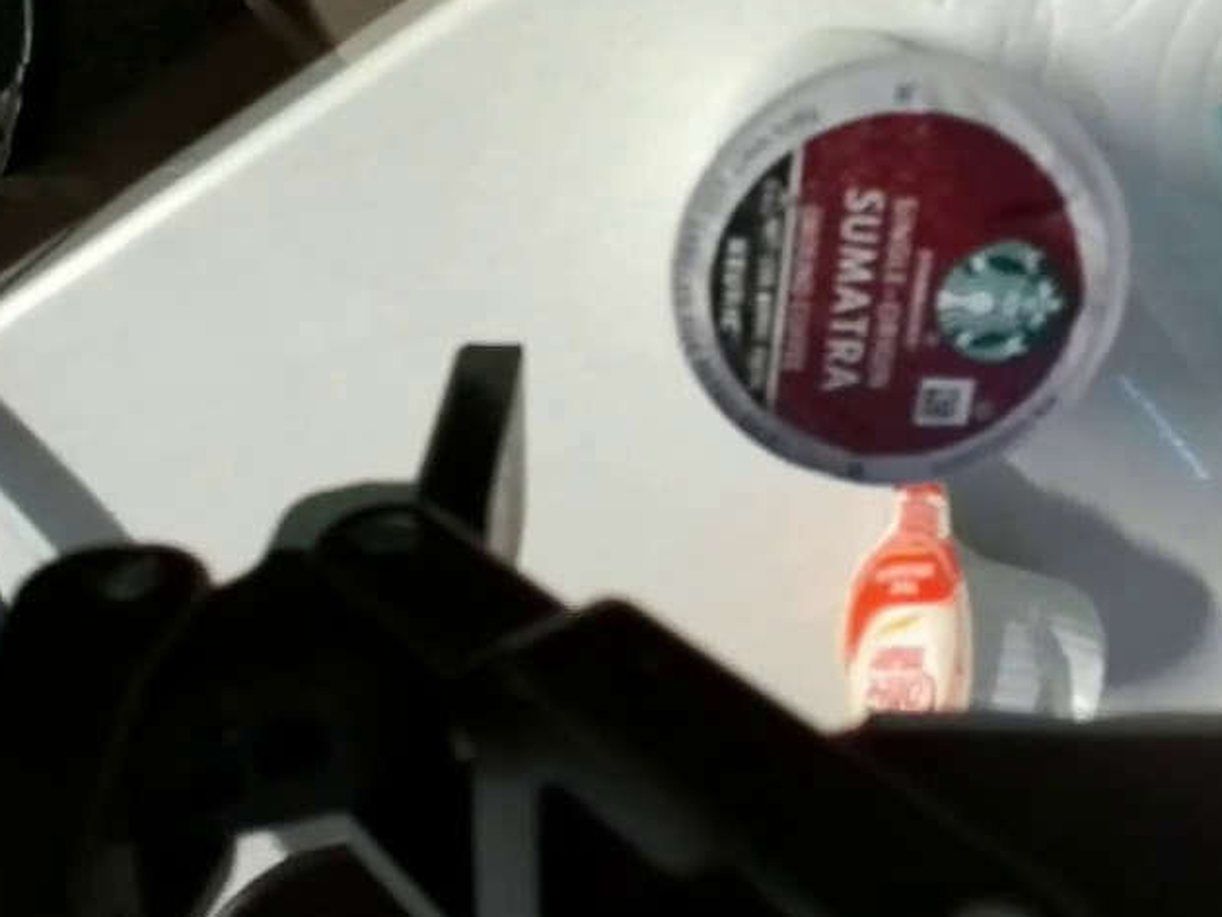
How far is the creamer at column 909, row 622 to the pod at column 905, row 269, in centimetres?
About 7.0 cm
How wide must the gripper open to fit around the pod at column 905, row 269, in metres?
About 0.050 m
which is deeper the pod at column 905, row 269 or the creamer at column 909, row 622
The creamer
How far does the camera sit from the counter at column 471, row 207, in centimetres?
About 19.7 cm
